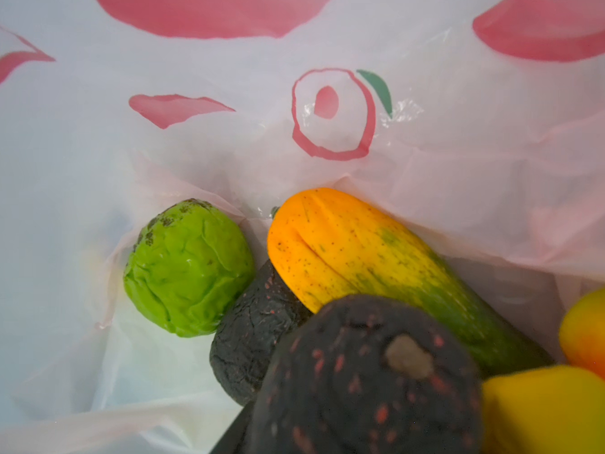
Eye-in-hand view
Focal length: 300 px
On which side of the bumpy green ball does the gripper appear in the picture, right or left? Right.
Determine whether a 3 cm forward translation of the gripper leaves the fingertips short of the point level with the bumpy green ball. Yes.
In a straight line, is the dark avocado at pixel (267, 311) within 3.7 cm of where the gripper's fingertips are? No.
